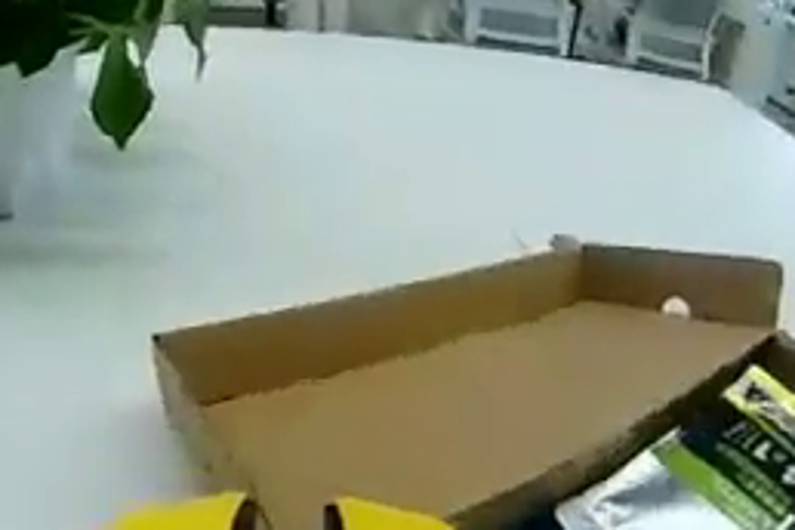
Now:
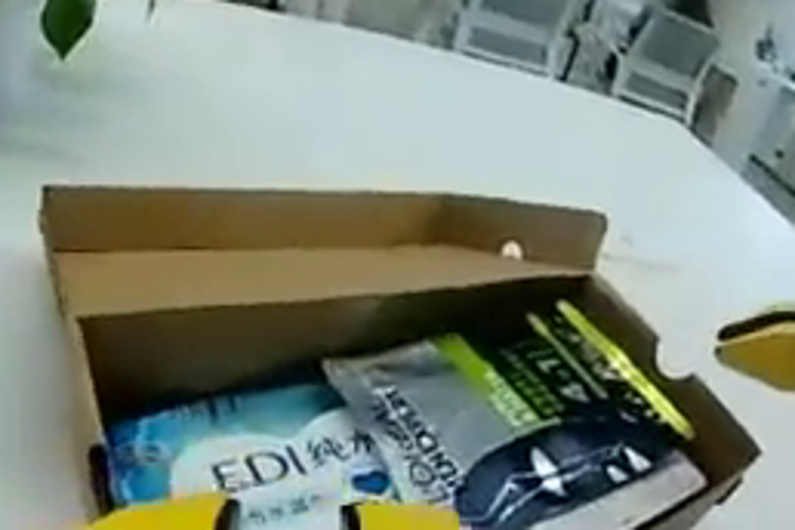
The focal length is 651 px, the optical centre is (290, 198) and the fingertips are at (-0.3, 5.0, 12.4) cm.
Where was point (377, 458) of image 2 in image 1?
out of view
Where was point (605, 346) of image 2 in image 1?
out of view
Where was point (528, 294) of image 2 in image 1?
[725, 372]
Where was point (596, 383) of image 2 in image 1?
out of view
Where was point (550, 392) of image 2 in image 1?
[775, 486]
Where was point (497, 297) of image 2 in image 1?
[700, 385]
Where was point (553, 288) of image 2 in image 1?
[744, 357]
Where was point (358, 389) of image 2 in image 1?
out of view
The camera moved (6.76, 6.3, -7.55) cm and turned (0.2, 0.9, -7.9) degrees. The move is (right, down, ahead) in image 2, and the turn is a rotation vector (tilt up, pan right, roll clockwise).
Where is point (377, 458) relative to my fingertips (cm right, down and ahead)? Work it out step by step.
In image 1: out of view, so can't triangulate
Estimated depth ≈ 25.4 cm
Right of the camera ≈ 3.6 cm
Down from the camera ≈ 10.8 cm
Offset = (right, down, depth) - fingertips = (3.6, 10.8, 25.4) - (-0.3, 5.0, 12.4) = (3.9, 5.8, 13.0) cm
Between the fingers? no
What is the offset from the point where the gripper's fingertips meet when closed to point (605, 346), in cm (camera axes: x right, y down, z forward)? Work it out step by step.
In image 1: out of view, so can't triangulate
Estimated depth ≈ 32.1 cm
Right of the camera ≈ 17.3 cm
Down from the camera ≈ 8.1 cm
Offset = (right, down, depth) - fingertips = (17.3, 8.1, 32.1) - (-0.3, 5.0, 12.4) = (17.6, 3.1, 19.7) cm
Between the fingers? no
